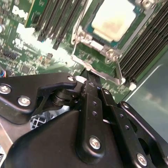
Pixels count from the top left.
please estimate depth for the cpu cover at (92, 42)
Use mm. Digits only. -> 181
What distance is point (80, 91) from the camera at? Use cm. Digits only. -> 12
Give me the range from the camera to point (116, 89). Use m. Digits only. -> 0.23
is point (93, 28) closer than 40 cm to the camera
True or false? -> True.
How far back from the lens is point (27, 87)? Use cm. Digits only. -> 8
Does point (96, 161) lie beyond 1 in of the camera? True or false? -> True.
